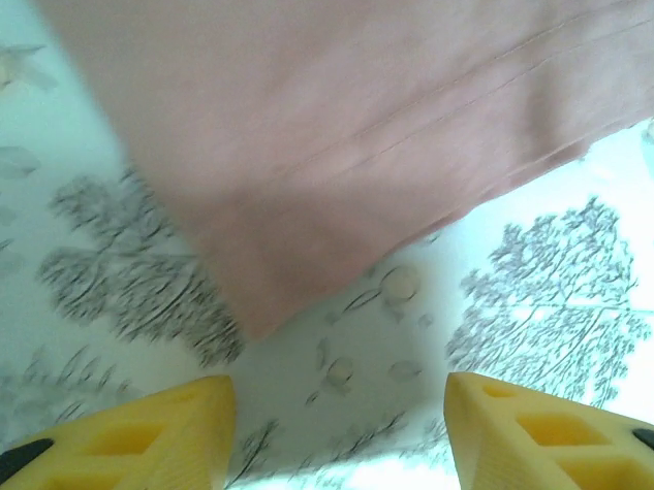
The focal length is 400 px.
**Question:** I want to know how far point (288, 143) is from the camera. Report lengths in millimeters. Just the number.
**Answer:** 89

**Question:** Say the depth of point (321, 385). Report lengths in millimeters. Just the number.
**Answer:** 100

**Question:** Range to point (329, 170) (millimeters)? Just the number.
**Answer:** 91

